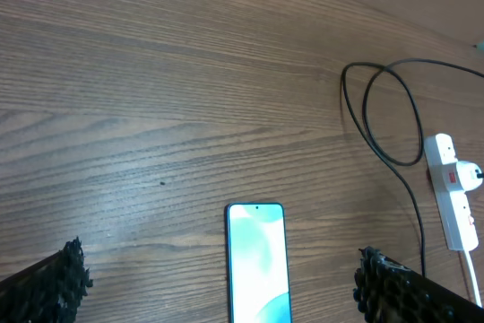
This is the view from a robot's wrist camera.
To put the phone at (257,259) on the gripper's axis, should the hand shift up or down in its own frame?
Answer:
down
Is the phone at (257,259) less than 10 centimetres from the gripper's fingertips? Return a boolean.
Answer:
false
